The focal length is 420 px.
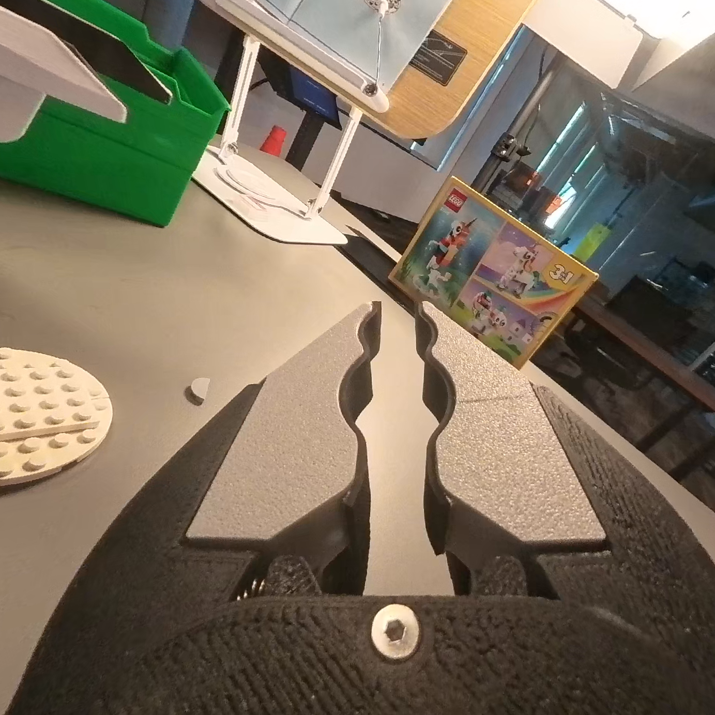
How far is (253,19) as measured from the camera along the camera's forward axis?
1.368ft

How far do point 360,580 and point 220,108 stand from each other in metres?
0.295

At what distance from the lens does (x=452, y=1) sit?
38.5cm

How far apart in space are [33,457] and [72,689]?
12.1 centimetres

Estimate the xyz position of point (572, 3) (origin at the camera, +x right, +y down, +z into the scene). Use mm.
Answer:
(297, -485, 522)

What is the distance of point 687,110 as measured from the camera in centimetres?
364.2

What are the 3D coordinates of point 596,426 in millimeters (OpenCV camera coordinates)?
(292, 81, 475)

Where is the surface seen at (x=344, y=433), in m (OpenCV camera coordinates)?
(-0.002, 0.015, 0.084)

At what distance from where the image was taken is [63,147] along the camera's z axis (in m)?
0.271

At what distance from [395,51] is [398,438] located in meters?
0.380

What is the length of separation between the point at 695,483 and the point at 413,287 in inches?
147.65

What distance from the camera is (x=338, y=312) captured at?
0.371 meters

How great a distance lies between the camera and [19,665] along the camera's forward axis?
11.7 centimetres

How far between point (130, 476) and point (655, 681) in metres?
0.169

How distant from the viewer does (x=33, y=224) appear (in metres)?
0.258

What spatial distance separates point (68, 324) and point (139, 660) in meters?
0.200

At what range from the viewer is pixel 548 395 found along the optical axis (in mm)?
89

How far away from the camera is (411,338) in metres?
0.407
